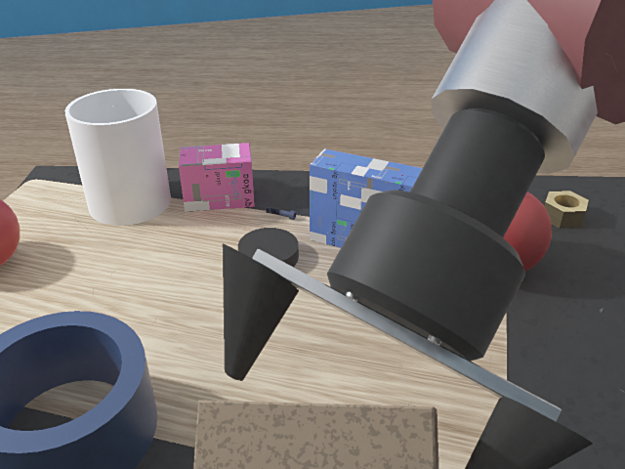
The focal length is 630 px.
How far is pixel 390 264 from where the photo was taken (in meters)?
0.225

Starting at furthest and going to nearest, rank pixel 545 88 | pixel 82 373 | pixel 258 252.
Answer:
pixel 82 373
pixel 258 252
pixel 545 88

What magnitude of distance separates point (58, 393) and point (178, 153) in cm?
171.3

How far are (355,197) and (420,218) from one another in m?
0.255

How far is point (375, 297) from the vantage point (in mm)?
224

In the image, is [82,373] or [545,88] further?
[82,373]

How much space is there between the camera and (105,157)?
1.647ft

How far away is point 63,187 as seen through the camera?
594 millimetres

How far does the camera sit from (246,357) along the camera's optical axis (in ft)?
0.833

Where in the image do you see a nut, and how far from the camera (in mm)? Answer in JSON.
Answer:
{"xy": [565, 209], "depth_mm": 531}

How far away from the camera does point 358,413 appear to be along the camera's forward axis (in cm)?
21.4

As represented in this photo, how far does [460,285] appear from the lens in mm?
221

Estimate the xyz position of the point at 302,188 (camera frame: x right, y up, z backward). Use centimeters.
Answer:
(-1.0, 4.4, -59.3)

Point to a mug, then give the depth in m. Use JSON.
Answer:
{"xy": [120, 155], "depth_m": 0.503}

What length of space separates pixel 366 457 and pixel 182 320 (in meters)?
0.257

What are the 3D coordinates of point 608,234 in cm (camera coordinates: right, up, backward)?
(24.6, 0.0, -53.2)

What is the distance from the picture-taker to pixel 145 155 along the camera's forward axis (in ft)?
1.693

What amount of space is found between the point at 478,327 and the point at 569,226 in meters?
0.351

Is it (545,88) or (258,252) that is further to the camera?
(258,252)
